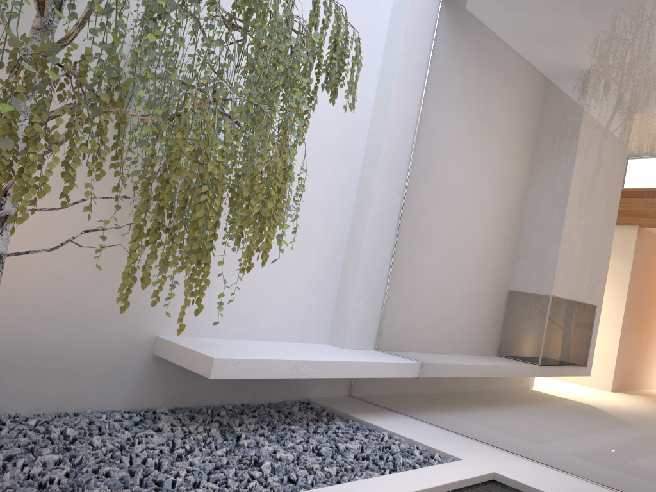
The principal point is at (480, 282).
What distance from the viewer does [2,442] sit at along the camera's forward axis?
7.24ft

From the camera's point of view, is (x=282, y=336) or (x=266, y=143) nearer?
(x=266, y=143)

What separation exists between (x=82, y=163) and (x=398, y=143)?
1.94m

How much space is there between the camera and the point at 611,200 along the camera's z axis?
3.04 meters

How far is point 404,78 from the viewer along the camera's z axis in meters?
3.97

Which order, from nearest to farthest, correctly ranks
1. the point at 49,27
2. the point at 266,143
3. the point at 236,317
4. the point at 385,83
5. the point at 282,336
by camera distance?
1. the point at 266,143
2. the point at 49,27
3. the point at 236,317
4. the point at 282,336
5. the point at 385,83

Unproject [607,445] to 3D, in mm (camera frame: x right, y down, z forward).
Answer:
(693, 862, 2846)

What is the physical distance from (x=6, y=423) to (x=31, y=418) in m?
0.12

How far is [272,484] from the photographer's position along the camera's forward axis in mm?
2210

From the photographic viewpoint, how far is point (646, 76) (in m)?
3.02

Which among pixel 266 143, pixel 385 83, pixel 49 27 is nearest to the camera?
pixel 266 143

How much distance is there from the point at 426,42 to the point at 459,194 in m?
1.29

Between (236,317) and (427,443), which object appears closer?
(427,443)

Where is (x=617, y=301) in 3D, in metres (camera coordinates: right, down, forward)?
(0.75, 0.10, 2.93)

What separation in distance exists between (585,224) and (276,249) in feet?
6.52

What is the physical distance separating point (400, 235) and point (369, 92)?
108cm

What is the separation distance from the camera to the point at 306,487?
2274 millimetres

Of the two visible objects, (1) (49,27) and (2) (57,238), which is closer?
(1) (49,27)

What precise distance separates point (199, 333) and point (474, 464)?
1809 millimetres

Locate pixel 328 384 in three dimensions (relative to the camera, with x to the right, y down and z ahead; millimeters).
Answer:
(-1102, 750, 3973)

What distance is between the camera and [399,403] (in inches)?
150

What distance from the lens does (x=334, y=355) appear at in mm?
3399

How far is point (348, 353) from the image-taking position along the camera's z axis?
3606 millimetres
